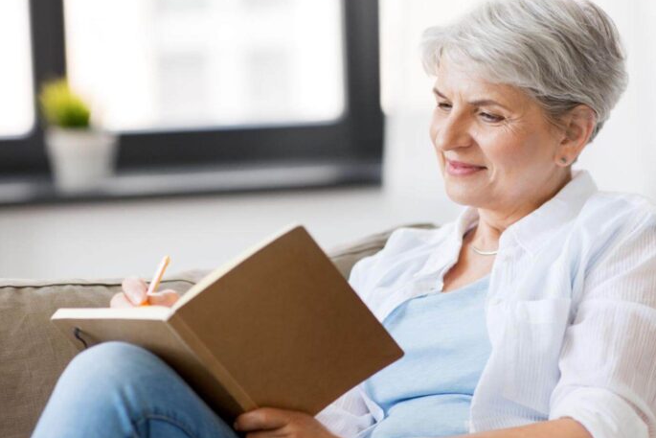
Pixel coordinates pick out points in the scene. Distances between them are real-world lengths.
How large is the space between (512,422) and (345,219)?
2.55 meters

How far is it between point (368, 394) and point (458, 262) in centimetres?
25

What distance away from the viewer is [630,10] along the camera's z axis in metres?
4.96

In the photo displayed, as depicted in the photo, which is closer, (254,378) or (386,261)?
(254,378)

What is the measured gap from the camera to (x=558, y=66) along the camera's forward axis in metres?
2.99

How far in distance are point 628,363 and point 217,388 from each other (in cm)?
47

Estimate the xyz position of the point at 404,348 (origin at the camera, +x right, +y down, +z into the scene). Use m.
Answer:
(0.10, 0.18, 3.15)

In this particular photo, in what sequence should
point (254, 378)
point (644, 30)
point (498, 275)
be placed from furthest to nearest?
point (644, 30) > point (498, 275) > point (254, 378)

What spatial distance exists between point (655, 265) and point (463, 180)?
0.44 m

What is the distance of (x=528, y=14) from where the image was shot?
3.01 m

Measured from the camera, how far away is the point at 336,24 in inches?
222

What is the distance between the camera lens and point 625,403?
2.62m

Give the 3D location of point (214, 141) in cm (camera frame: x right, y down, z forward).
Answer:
(-27, -19, 558)

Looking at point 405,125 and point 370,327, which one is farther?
point 405,125

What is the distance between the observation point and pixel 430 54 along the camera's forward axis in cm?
324

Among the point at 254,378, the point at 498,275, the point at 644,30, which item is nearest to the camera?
the point at 254,378

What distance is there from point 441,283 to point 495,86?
0.34 metres

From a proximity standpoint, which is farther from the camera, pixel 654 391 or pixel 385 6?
pixel 385 6

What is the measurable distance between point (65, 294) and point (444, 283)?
578 mm

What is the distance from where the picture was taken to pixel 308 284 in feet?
8.37

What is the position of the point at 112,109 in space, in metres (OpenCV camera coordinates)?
(-0.52, -0.26, 5.56)

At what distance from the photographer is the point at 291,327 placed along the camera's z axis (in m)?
2.56

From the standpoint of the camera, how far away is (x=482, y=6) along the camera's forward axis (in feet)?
10.2
